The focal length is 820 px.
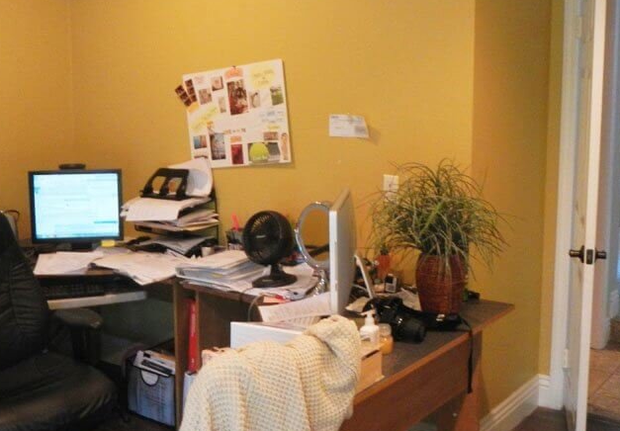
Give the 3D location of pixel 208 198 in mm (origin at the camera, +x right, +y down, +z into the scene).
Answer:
(-469, -80, 3774)

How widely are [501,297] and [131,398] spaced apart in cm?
174

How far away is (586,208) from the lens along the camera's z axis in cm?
302

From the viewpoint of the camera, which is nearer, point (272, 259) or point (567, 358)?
point (272, 259)

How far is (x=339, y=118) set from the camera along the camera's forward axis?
11.0 feet

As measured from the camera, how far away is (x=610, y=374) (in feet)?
14.1

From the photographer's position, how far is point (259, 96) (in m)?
3.60

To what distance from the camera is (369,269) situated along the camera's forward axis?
321 cm

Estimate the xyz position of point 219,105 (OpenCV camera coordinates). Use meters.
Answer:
(-0.41, -0.50, 3.74)

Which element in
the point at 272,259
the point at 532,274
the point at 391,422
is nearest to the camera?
the point at 391,422

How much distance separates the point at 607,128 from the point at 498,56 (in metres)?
1.39

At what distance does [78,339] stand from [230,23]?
152 centimetres

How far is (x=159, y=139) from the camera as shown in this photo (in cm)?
401

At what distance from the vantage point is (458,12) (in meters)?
3.06

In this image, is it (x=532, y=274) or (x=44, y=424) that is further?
(x=532, y=274)

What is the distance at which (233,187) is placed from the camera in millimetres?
3758

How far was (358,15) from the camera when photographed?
328 centimetres

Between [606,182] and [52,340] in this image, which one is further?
[606,182]

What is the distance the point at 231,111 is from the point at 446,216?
4.33 ft

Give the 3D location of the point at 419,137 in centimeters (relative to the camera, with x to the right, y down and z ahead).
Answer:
(43, -30, 319)

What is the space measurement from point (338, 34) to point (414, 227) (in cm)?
97

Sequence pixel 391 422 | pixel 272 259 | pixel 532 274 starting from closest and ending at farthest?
pixel 391 422
pixel 272 259
pixel 532 274

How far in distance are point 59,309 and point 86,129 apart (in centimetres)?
140
